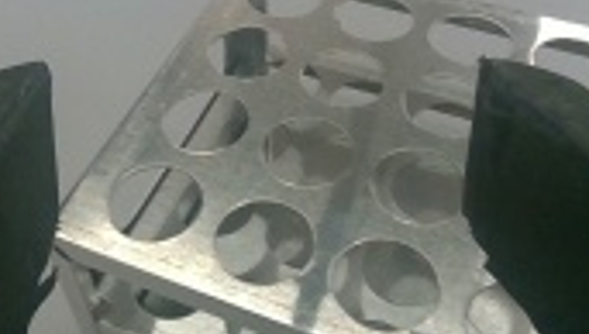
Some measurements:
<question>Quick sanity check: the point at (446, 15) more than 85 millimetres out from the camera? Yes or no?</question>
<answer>Yes.</answer>
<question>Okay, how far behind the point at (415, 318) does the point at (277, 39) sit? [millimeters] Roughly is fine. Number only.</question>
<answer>42</answer>
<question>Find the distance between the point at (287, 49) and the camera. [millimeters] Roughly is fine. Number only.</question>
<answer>175</answer>
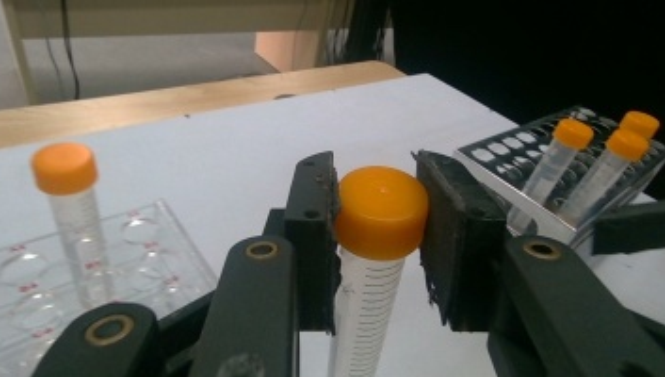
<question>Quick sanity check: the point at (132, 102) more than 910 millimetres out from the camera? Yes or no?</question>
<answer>No.</answer>
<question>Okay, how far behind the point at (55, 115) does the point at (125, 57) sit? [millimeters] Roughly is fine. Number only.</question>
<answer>1604</answer>
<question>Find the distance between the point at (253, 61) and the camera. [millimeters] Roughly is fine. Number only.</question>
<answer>2277</answer>
